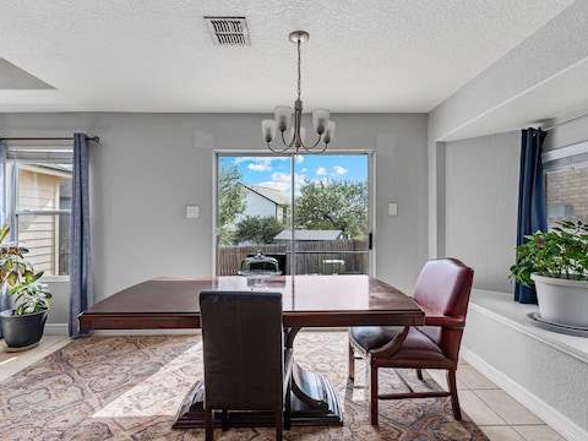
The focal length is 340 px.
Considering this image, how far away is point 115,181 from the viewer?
11.9ft

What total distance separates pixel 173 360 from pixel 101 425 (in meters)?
0.95

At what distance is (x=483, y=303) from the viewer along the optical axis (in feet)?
9.33

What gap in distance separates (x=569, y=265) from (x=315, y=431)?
1.85 m

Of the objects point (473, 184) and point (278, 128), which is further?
point (473, 184)

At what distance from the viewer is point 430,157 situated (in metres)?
3.66

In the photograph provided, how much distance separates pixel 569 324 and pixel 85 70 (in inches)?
152

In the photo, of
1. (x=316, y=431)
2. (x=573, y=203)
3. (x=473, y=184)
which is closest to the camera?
(x=316, y=431)

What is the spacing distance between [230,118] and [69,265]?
7.67 feet

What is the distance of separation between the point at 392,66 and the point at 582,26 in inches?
43.6

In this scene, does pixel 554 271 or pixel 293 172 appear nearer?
pixel 554 271

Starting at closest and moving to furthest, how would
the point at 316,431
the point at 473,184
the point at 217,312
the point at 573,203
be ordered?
the point at 217,312, the point at 316,431, the point at 573,203, the point at 473,184

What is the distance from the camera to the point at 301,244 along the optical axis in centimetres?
377

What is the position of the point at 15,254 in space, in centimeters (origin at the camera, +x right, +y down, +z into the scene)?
(-273, 33, 326)

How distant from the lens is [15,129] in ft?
11.7

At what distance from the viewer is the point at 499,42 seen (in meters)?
2.20

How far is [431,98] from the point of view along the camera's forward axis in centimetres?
325

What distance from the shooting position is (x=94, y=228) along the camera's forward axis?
3614 mm

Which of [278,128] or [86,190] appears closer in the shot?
[278,128]

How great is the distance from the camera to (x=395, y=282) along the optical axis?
12.1 ft

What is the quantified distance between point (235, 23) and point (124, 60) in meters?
1.02

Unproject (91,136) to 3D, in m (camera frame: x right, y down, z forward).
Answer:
(-2.21, -0.91, 3.63)

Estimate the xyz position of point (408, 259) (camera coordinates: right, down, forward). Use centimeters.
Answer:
(125, 42, 369)
